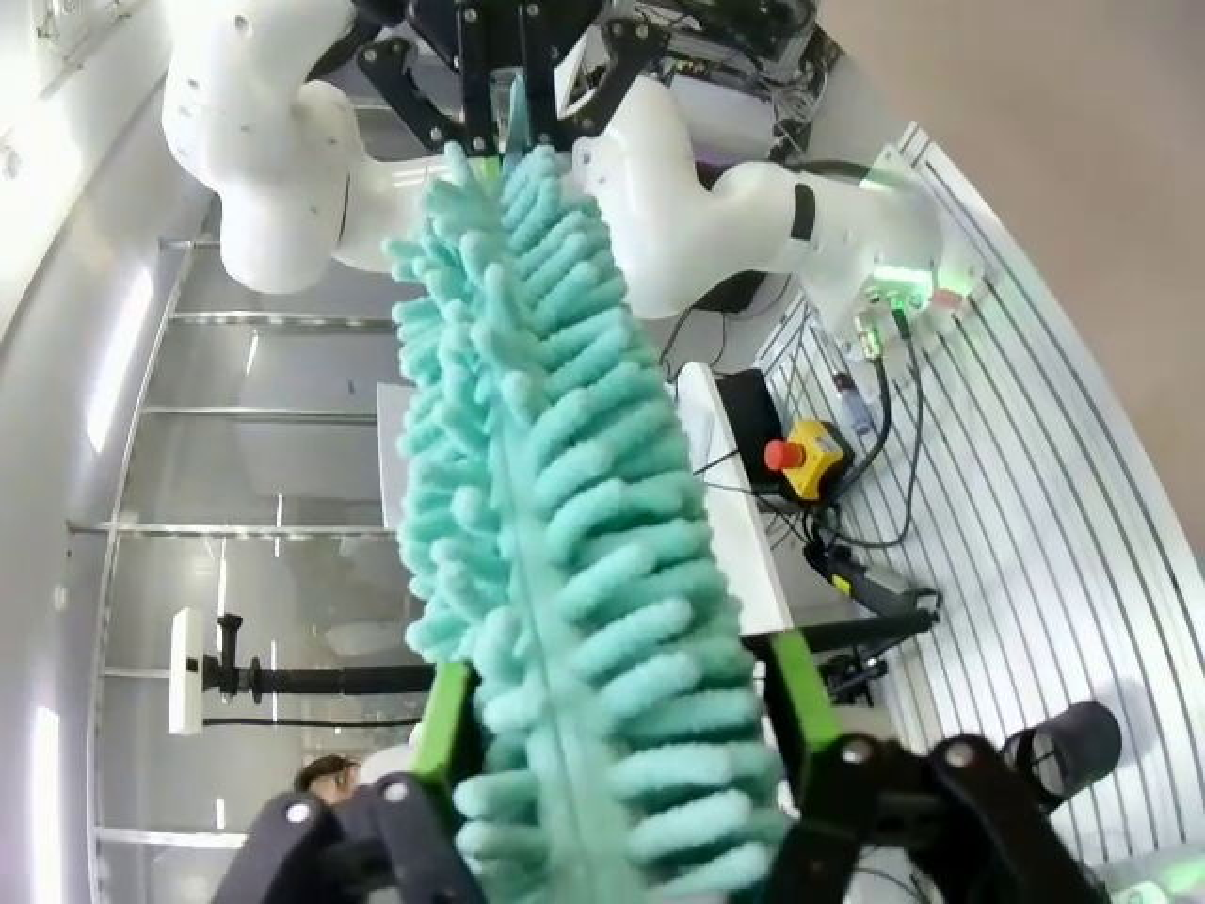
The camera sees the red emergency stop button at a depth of 841 millimetres.
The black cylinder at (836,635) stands 243 millimetres high.
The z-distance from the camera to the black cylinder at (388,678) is 412 millimetres.
